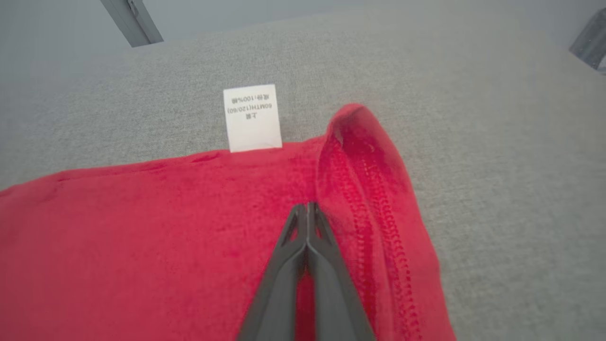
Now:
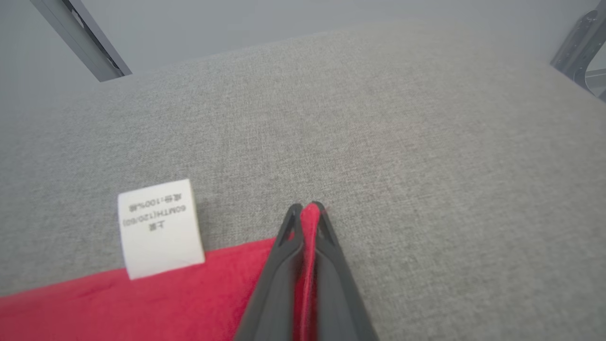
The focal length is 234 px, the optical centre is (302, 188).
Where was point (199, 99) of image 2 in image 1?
[262, 53]
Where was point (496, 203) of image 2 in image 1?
[509, 127]
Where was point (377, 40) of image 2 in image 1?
[411, 15]
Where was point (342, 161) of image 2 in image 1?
[390, 96]
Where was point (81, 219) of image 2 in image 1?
[184, 129]
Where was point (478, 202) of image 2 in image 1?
[496, 126]
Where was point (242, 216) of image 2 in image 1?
[316, 127]
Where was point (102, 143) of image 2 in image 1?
[185, 81]
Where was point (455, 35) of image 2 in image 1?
[478, 14]
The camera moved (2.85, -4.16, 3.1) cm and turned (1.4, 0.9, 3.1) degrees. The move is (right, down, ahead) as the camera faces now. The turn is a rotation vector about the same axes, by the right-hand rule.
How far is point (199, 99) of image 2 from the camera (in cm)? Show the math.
In image 1: (262, 53)
Lens distortion: small
Corrected for the turn = (262, 53) rotated by (-1.4, -0.9, -3.1) degrees = (252, 63)
Disparity in x = 252 − 199 = 53 px
Pixels from centre = 252 − 302 = -50 px
Depth = (focal length × move right − pixels from centre × move ahead) ÷ disparity = (234 × 2.85 − (-50) × 3.1) ÷ 53 = (666.9 − (-155)) ÷ 53 = 821.9 ÷ 53 = 15.5 cm
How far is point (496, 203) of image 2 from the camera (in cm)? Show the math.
In image 1: (509, 127)
Lens distortion: too large to triangulate
Depth ≈ 9.2 cm
